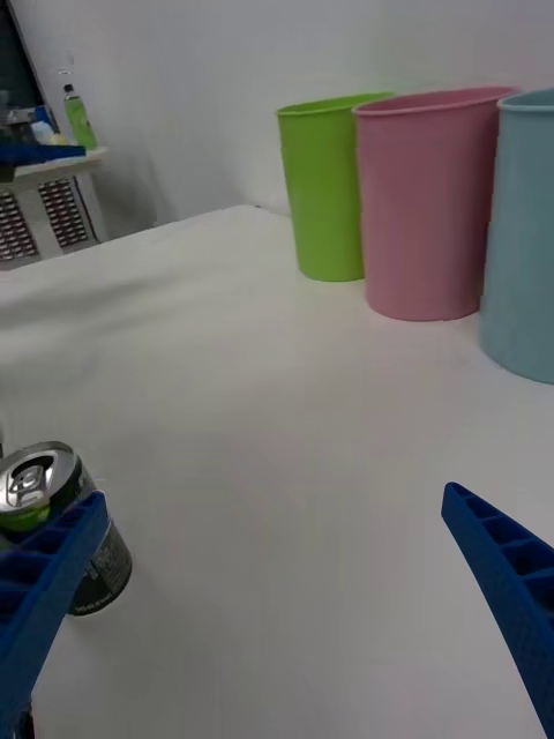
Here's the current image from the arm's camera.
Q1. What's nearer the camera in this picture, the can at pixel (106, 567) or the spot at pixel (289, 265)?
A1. I'd say the can at pixel (106, 567).

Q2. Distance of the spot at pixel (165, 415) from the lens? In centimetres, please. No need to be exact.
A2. The camera is 45 cm from the spot at pixel (165, 415).

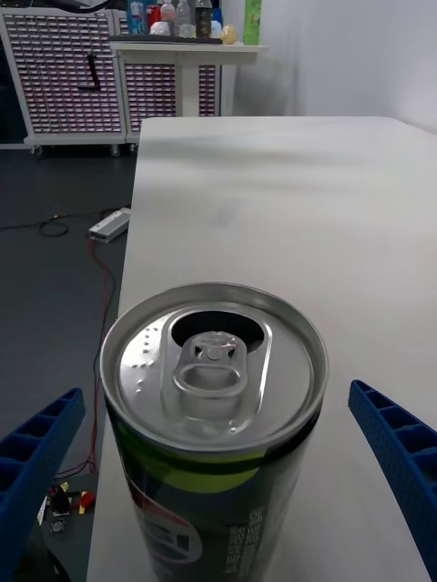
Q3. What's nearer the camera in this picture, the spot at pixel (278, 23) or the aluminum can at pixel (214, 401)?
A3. I'd say the aluminum can at pixel (214, 401).

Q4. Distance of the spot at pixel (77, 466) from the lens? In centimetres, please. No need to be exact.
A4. The camera is 95 cm from the spot at pixel (77, 466).

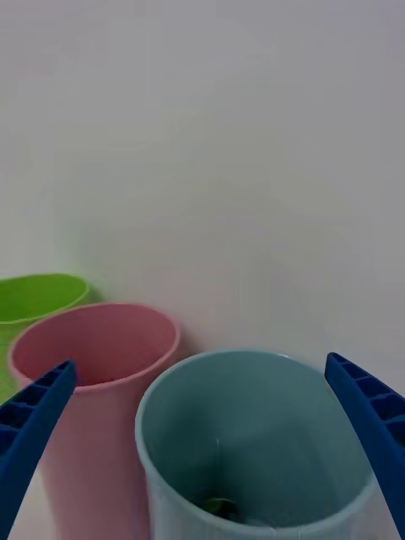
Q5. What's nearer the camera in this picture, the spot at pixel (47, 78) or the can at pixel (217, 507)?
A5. I'd say the can at pixel (217, 507).

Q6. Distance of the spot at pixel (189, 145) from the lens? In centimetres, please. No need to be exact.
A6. The camera is 33 cm from the spot at pixel (189, 145).

